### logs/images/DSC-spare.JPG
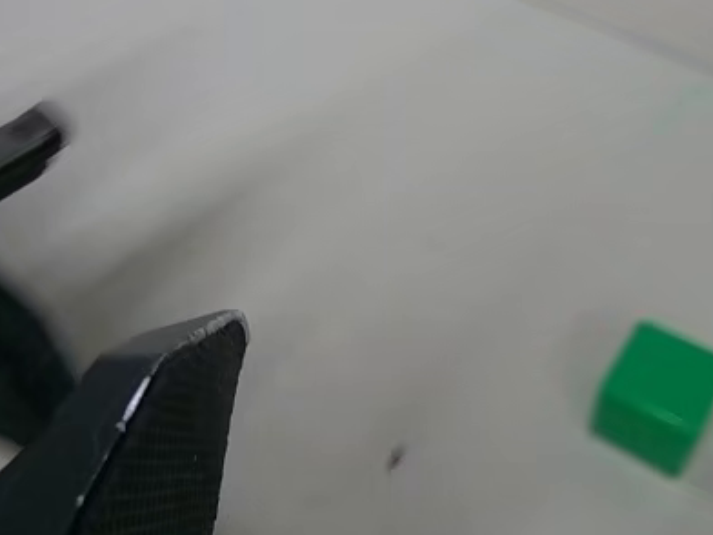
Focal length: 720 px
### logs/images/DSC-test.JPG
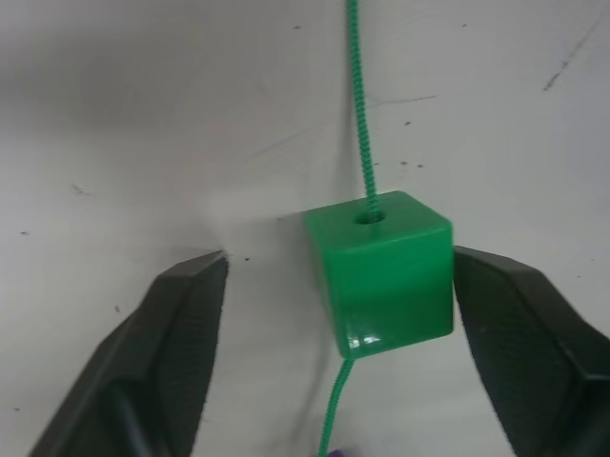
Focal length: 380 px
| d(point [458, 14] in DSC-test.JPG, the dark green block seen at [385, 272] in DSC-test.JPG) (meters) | 0.066 |
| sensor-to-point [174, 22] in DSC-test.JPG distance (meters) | 0.081 |
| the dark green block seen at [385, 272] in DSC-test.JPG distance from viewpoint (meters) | 0.083 |
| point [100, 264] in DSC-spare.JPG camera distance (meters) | 0.270 |
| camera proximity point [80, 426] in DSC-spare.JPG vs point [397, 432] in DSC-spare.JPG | point [80, 426] in DSC-spare.JPG |
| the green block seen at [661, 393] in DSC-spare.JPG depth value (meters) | 0.183 |
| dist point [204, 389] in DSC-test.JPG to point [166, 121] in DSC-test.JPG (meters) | 0.062 |
